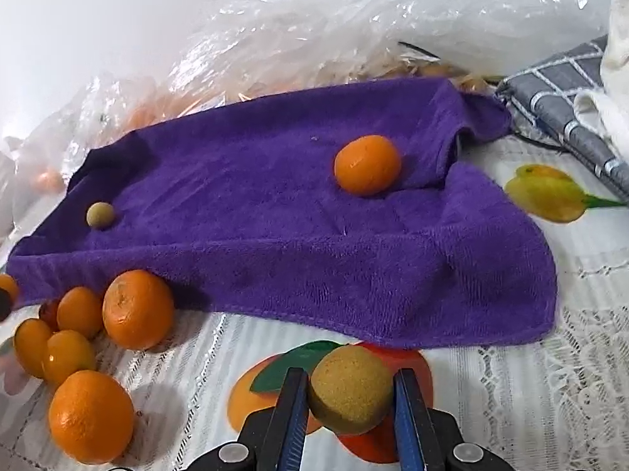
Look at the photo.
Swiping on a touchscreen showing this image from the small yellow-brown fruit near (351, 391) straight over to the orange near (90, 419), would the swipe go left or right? Left
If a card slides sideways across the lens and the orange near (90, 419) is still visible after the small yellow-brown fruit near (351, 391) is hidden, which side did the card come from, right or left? Right
